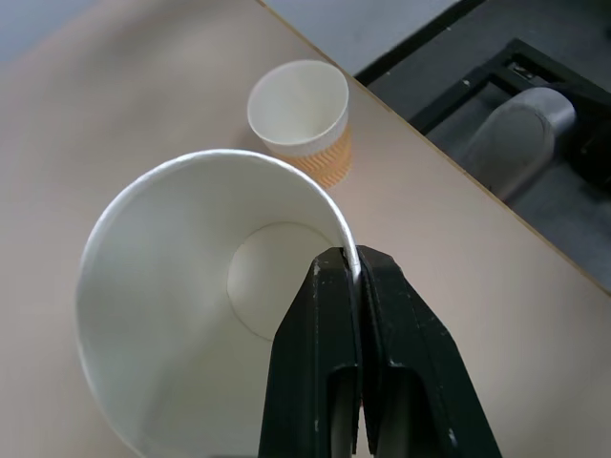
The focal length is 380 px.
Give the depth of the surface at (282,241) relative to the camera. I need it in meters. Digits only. 0.162
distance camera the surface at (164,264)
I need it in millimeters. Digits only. 130
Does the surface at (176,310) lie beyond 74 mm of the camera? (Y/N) Y.
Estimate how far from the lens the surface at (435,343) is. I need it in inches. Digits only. 2.5
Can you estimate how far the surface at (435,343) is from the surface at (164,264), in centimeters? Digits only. 9.8
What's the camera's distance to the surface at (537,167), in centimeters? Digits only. 43.5
